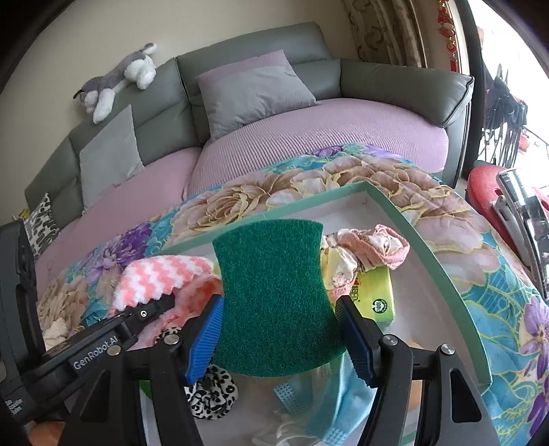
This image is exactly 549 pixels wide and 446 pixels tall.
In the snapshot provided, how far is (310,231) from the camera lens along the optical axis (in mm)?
128

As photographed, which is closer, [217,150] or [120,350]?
[120,350]

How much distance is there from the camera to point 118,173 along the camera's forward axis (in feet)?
2.139

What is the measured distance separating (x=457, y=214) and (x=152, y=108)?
44.66 inches

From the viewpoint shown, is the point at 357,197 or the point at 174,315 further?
the point at 357,197

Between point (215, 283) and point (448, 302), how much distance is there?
18.4 centimetres

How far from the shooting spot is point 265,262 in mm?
122

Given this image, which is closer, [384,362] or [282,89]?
[384,362]

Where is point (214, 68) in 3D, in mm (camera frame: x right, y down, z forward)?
(-295, -803, 692)

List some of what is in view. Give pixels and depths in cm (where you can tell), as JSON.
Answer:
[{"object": "green-and-yellow sponge", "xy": [275, 298], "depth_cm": 11.2}, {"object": "sock", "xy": [161, 278], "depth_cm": 14.7}, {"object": "sofa", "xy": [309, 137], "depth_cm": 43.5}, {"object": "crumpled pink cloth", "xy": [371, 245], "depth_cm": 13.2}, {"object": "red stool", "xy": [487, 182]}, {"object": "yellow-green packet", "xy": [376, 298], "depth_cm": 13.0}]

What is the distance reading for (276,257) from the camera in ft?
0.403

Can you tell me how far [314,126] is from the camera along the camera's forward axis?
0.476 metres

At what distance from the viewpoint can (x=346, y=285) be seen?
0.122 metres

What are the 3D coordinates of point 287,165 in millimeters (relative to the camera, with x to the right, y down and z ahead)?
(15, -134, 354)

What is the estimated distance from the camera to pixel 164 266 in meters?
0.153

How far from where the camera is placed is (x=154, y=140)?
0.743m

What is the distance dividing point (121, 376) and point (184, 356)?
2.8 cm

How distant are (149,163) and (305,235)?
0.938 m
